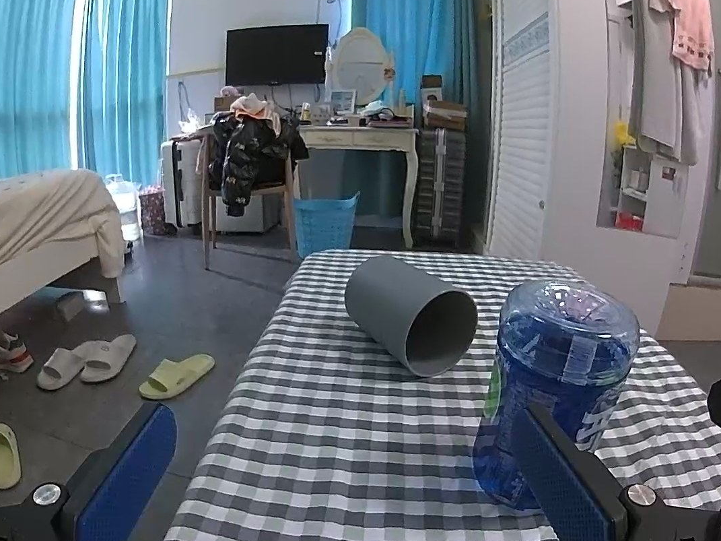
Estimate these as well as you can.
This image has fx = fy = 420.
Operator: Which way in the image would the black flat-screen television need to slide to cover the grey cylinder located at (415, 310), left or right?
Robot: right
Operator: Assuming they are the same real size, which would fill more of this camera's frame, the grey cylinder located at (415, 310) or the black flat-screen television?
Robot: the grey cylinder
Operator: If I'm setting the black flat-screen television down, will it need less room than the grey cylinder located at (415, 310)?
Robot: no
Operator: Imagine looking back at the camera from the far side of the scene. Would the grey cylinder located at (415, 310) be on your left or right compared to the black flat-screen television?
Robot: left
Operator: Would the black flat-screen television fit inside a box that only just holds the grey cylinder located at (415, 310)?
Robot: no
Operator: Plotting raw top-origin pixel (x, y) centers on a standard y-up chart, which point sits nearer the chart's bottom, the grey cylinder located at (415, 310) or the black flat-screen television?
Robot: the black flat-screen television
